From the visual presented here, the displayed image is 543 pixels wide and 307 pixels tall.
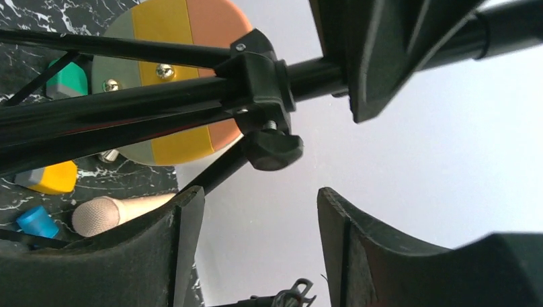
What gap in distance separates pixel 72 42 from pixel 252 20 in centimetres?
46.4

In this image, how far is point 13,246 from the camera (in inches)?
10.94

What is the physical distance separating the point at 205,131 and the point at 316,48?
34.4 cm

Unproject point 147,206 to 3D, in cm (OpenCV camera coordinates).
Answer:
(-18.5, 7.9, 43.5)

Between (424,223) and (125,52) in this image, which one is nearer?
(125,52)

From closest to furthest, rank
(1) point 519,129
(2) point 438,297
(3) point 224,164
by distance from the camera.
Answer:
(2) point 438,297 < (3) point 224,164 < (1) point 519,129

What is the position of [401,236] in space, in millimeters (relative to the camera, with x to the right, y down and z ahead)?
(37, 24, 82)

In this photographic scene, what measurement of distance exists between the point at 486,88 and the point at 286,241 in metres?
0.492

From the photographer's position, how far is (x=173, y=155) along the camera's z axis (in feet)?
1.203

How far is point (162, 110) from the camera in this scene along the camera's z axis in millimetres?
114

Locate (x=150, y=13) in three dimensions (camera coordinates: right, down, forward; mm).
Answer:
(-161, -187, 389)

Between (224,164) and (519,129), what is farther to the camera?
(519,129)

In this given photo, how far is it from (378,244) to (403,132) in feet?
1.827

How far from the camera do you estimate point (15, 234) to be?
279mm

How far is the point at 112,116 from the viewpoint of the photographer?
10.8 centimetres

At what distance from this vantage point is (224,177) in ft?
0.568

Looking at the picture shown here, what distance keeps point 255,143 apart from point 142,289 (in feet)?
0.214

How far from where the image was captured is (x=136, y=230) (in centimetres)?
8.8

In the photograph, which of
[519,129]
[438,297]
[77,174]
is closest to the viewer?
[438,297]

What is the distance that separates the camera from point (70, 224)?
0.341 metres

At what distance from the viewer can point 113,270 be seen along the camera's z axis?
2.54 inches

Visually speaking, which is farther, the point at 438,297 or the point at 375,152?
the point at 375,152

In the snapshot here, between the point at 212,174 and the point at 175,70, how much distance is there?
0.247m
